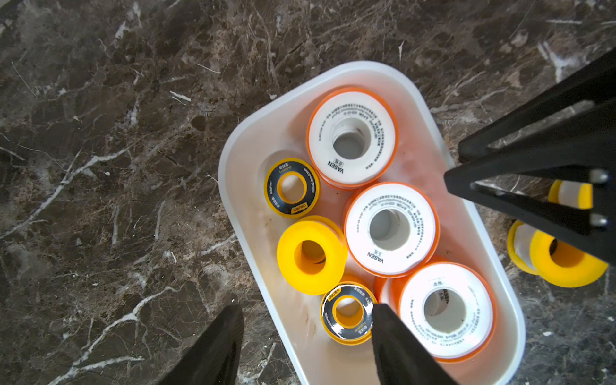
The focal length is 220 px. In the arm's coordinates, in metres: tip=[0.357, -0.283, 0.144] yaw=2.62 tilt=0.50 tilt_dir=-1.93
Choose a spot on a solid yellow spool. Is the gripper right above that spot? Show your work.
Solid yellow spool: pixel (313, 274)
Going straight down, the gripper lands at: (315, 253)
Gap right in the picture ≈ -0.002 m
Gap up in the picture ≈ -0.013 m
Picture right, in the arm's axes = (cos(yaw), sin(yaw)) = (cos(2.62), sin(2.62)) = (-0.867, 0.498)
Picture up, in the arm's axes = (-sin(yaw), cos(yaw)) = (-0.498, -0.867)
Move = gap right × picture right + gap up × picture up = -0.002 × (-0.867, 0.498) + (-0.013) × (-0.498, -0.867) = (0.008, 0.010) m
New position = tip + move = (0.357, -0.283) + (0.008, 0.010) = (0.365, -0.273) m
Length of the move = √(0.008² + 0.010²) = 0.013 m
Lined up (within 0.02 m)? 0.013 < 0.02, so yes
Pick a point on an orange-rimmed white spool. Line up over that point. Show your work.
Orange-rimmed white spool: pixel (351, 132)
Going straight down, the gripper lands at: (315, 253)
Gap right in the picture ≈ 0.033 m
Gap up in the picture ≈ 0.101 m
Picture right, in the arm's axes = (cos(yaw), sin(yaw)) = (cos(2.62), sin(2.62)) = (-0.867, 0.498)
Picture up, in the arm's axes = (-sin(yaw), cos(yaw)) = (-0.498, -0.867)
Move = gap right × picture right + gap up × picture up = 0.033 × (-0.867, 0.498) + 0.101 × (-0.498, -0.867) = (-0.079, -0.071) m
New position = tip + move = (0.357, -0.283) + (-0.079, -0.071) = (0.278, -0.354) m
Length of the move = √((-0.079)² + (-0.071)²) = 0.106 m
Lined up before the move (within 0.02 m)? 0.106 ≥ 0.02, so no
